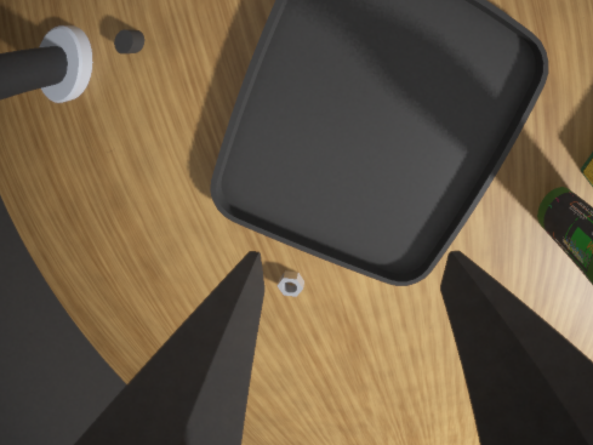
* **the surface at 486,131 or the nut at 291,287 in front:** the surface at 486,131
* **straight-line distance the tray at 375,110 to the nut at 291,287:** 22 centimeters
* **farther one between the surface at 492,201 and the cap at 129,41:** the surface at 492,201
